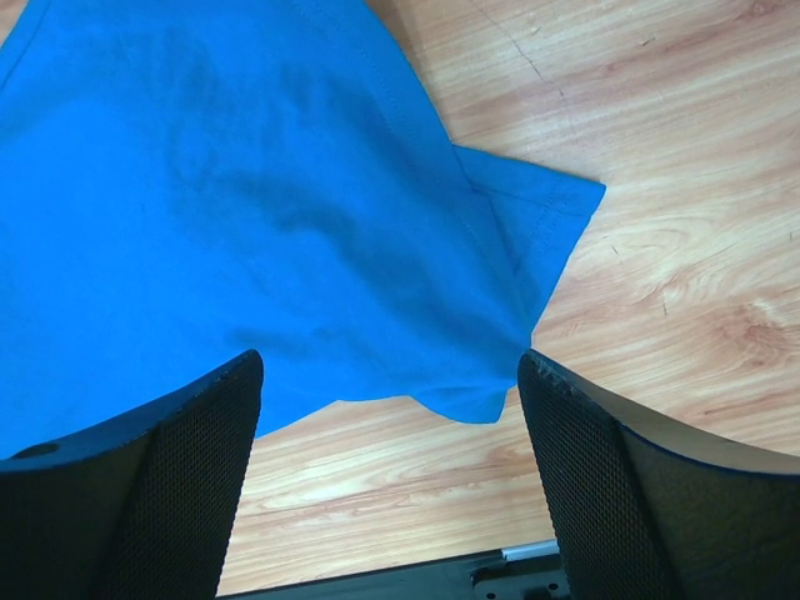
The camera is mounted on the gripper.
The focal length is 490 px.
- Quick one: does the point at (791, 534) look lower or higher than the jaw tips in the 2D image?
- The point at (791, 534) is lower in the 2D image.
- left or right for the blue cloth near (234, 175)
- Looks like left.
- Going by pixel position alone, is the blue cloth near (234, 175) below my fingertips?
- No.
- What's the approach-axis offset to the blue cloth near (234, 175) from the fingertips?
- About 101 millimetres along the axis.
